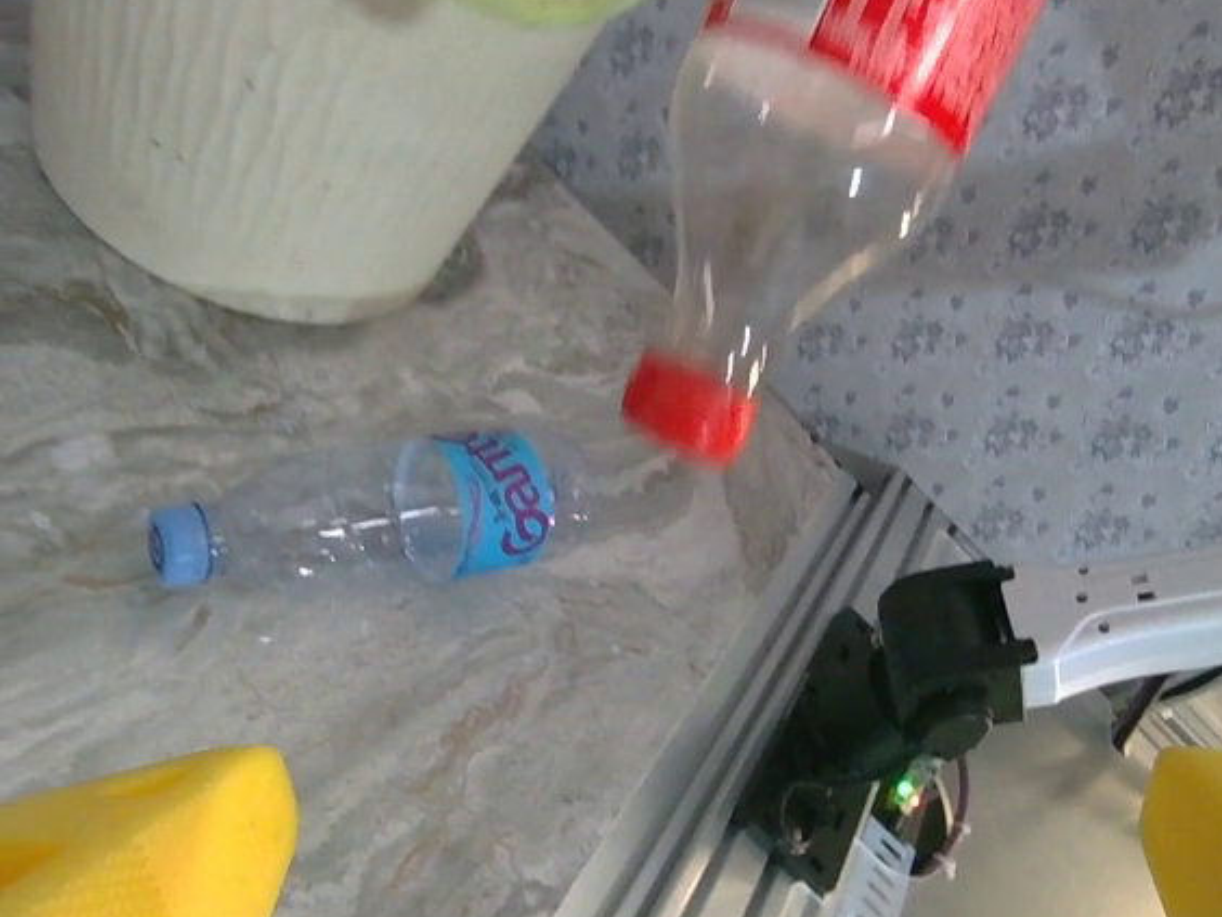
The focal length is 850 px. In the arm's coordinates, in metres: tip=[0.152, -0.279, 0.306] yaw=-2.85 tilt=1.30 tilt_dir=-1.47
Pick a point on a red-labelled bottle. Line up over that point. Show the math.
Red-labelled bottle: pixel (839, 74)
Where the gripper would land: below the image
Gap right in the image ≈ -0.001 m
Gap up in the image ≈ 0.122 m
Image right, in the arm's axes = (cos(yaw), sin(yaw)) = (cos(-2.85), sin(-2.85)) = (-0.958, -0.287)
Image up, in the arm's axes = (-sin(yaw), cos(yaw)) = (0.287, -0.958)
Move = gap right × image right + gap up × image up = -0.001 × (-0.958, -0.287) + 0.122 × (0.287, -0.958) = (0.036, -0.117) m
New position = tip + move = (0.152, -0.279) + (0.036, -0.117) = (0.188, -0.396) m
Distance to move = √(0.036² + (-0.117)²) = 0.122 m
Already lined up (within 0.02 m)? 0.122 ≥ 0.02, so no
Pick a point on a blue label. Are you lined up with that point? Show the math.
Blue label: pixel (503, 480)
Where the gripper would land: below the image
Gap right in the image ≈ 0.027 m
Gap up in the image ≈ 0.239 m
Image right, in the arm's axes = (cos(yaw), sin(yaw)) = (cos(-2.85), sin(-2.85)) = (-0.958, -0.287)
Image up, in the arm's axes = (-sin(yaw), cos(yaw)) = (0.287, -0.958)
Move = gap right × image right + gap up × image up = 0.027 × (-0.958, -0.287) + 0.239 × (0.287, -0.958) = (0.043, -0.237) m
New position = tip + move = (0.152, -0.279) + (0.043, -0.237) = (0.195, -0.516) m
Distance to move = √(0.043² + (-0.237)²) = 0.241 m
Lined up (within 0.02 m)? 0.241 ≥ 0.02, so no
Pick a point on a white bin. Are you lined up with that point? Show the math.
White bin: pixel (282, 128)
Where the gripper would land: below the image
Gap right in the image ≈ -0.121 m
Gap up in the image ≈ 0.320 m
Image right, in the arm's axes = (cos(yaw), sin(yaw)) = (cos(-2.85), sin(-2.85)) = (-0.958, -0.287)
Image up, in the arm's axes = (-sin(yaw), cos(yaw)) = (0.287, -0.958)
Move = gap right × image right + gap up × image up = -0.121 × (-0.958, -0.287) + 0.320 × (0.287, -0.958) = (0.208, -0.272) m
New position = tip + move = (0.152, -0.279) + (0.208, -0.272) = (0.360, -0.551) m
Distance to move = √(0.208² + (-0.272)²) = 0.342 m
Lined up (within 0.02 m)? 0.342 ≥ 0.02, so no
